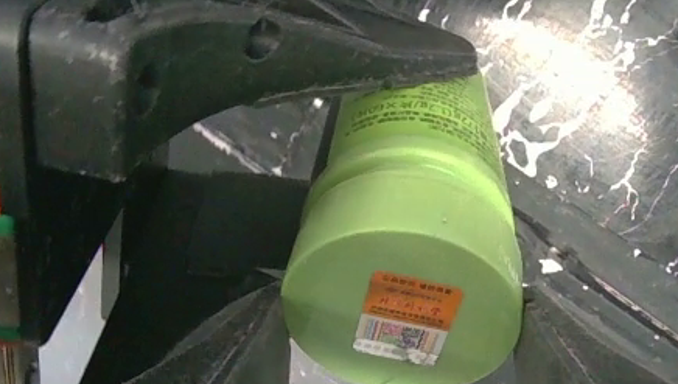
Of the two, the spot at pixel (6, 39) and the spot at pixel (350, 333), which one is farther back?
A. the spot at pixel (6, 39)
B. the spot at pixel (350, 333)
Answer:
B
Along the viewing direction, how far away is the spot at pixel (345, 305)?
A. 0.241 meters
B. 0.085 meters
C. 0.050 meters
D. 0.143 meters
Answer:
D
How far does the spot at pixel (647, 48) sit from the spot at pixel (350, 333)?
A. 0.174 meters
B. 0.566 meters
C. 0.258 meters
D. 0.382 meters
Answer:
C
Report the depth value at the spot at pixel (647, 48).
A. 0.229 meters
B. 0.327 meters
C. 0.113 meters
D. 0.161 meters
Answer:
B
